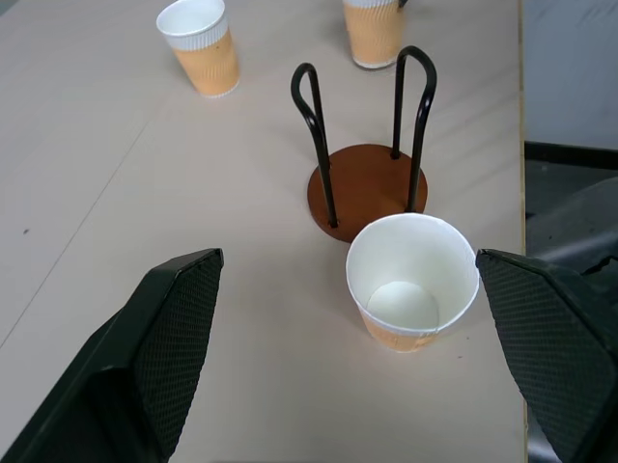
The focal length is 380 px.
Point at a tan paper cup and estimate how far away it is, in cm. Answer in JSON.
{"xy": [205, 14], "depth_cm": 41.0}
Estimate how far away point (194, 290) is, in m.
0.085
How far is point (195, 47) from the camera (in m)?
0.385
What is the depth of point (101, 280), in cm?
34.7
